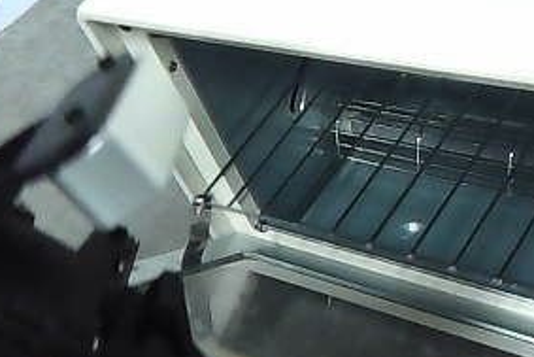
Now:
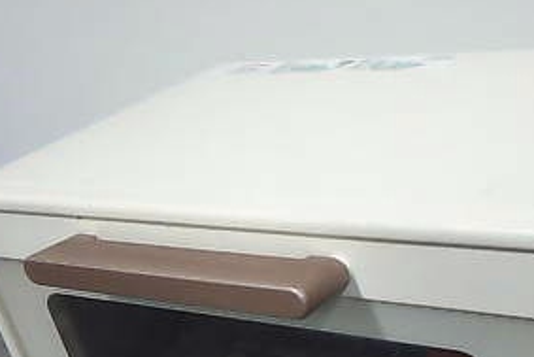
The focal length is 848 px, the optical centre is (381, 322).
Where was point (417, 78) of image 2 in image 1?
out of view
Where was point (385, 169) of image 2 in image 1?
out of view
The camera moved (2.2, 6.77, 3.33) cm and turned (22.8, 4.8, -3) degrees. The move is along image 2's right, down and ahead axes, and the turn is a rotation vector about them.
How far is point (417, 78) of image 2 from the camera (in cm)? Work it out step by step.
Match in image 1: out of view, so can't triangulate
Depth ≈ 41.8 cm
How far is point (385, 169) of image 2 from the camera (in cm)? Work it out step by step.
Match in image 1: out of view, so can't triangulate
Depth ≈ 31.3 cm
